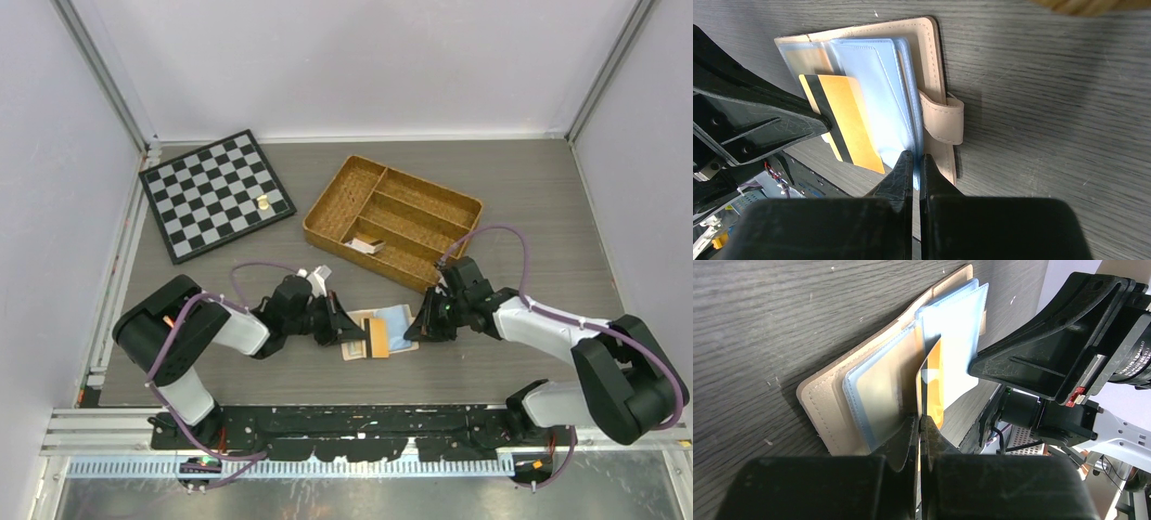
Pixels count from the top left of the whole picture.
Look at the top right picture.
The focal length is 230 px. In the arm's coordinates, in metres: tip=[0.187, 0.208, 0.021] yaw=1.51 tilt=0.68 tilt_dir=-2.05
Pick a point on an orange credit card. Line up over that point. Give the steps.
Orange credit card: pixel (847, 119)
Going straight down, the gripper lands at: (929, 148)
Offset right in the image ≈ -0.063 m
Offset up in the image ≈ 0.005 m
Image right, in the arm's axes = (cos(yaw), sin(yaw)) = (cos(1.51), sin(1.51)) = (0.061, 0.998)
Image up, in the arm's axes = (-sin(yaw), cos(yaw)) = (-0.998, 0.061)
Move = offset right * image right + offset up * image up = -0.063 * (0.061, 0.998) + 0.005 * (-0.998, 0.061) = (-0.009, -0.063) m
Goal = tip + move = (0.187, 0.208) + (-0.009, -0.063) = (0.178, 0.145) m
Length of the move = sqrt((-0.009)^2 + (-0.063)^2) = 0.064 m
Lined up to begin with (within 0.02 m)? 0.064 >= 0.02, so no
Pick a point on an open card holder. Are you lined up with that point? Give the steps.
Open card holder: pixel (930, 49)
Going straight down, the gripper lands at: (929, 148)
Offset right in the image ≈ 0.004 m
Offset up in the image ≈ 0.067 m
Image right, in the arm's axes = (cos(yaw), sin(yaw)) = (cos(1.51), sin(1.51)) = (0.061, 0.998)
Image up, in the arm's axes = (-sin(yaw), cos(yaw)) = (-0.998, 0.061)
Move = offset right * image right + offset up * image up = 0.004 * (0.061, 0.998) + 0.067 * (-0.998, 0.061) = (-0.067, 0.008) m
Goal = tip + move = (0.187, 0.208) + (-0.067, 0.008) = (0.120, 0.216) m
Length of the move = sqrt((-0.067)^2 + 0.008^2) = 0.067 m
Lined up (within 0.02 m)? 0.067 >= 0.02, so no
